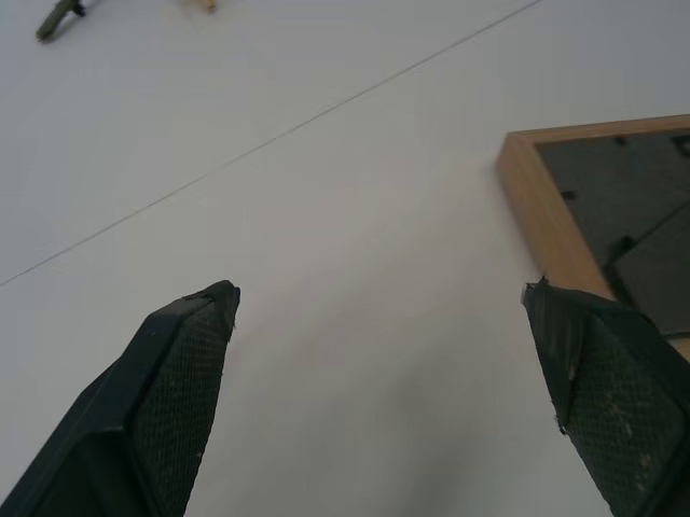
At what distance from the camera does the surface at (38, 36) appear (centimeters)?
30.8cm

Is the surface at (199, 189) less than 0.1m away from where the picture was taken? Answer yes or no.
no

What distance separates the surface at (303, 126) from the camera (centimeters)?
25.6cm

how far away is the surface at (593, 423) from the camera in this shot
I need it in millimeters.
73mm

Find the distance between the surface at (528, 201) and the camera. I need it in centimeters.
19.7cm

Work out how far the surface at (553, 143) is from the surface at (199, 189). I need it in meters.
0.184m

